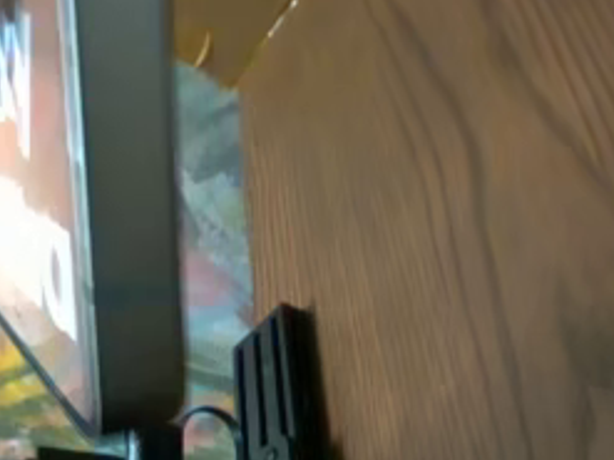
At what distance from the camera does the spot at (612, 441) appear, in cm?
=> 33.7 centimetres
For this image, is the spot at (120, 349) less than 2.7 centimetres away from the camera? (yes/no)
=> No
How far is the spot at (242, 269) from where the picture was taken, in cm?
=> 104.4 centimetres
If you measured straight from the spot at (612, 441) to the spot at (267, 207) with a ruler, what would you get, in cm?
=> 36.9 centimetres
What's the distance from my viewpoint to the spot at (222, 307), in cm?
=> 108.2 centimetres
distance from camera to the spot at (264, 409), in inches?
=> 20.0 inches
